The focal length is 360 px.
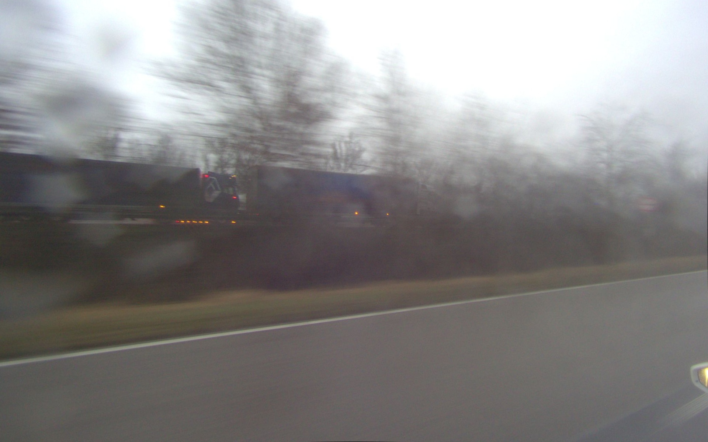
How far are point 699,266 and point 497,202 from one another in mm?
7545

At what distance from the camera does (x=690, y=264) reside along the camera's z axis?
14349 millimetres

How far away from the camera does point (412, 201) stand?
12974 mm

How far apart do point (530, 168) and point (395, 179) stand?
6.87m

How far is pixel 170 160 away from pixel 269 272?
4.77 metres

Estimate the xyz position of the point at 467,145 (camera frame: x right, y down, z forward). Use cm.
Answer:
(435, -297, 1432)

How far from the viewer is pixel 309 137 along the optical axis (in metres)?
11.3

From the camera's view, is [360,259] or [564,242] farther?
[564,242]

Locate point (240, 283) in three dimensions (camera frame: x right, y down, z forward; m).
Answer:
(-3.00, 1.47, 9.36)

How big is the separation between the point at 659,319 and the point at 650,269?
8.37 meters

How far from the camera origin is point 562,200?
18.0 metres

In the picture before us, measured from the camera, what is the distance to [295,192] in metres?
10.7

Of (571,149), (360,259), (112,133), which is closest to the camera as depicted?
(112,133)

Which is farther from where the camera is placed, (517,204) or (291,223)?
(517,204)

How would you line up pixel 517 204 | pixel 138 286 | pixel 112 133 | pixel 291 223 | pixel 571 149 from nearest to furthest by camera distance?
pixel 138 286
pixel 112 133
pixel 291 223
pixel 517 204
pixel 571 149

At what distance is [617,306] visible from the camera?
685cm

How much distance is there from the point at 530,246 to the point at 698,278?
5461 millimetres

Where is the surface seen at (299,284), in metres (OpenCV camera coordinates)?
(-1.69, 1.71, 10.71)

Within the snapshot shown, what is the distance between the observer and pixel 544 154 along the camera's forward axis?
1969 cm

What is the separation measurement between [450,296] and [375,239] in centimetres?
433

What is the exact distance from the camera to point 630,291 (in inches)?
328

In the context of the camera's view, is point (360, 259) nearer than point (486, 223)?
Yes

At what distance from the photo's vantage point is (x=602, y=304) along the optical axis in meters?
6.83
